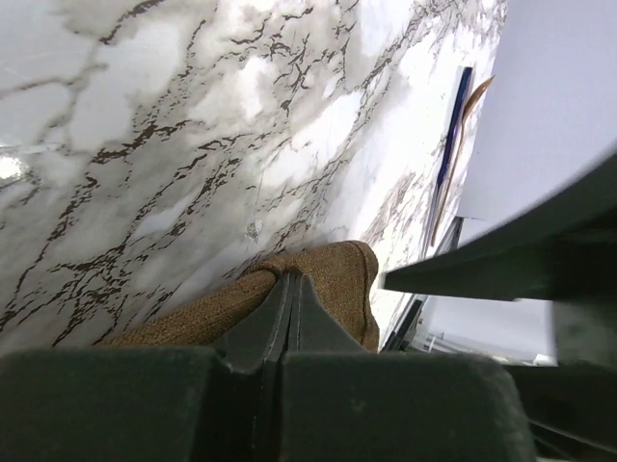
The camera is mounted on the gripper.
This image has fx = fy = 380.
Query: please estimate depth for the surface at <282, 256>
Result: 14.8 centimetres.
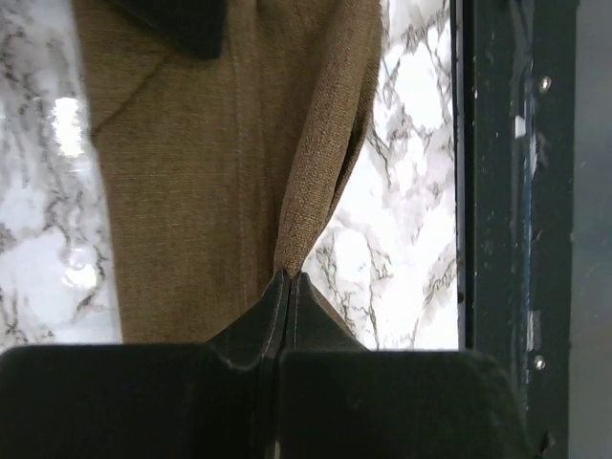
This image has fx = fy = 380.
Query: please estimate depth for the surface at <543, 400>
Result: 33.6 centimetres.
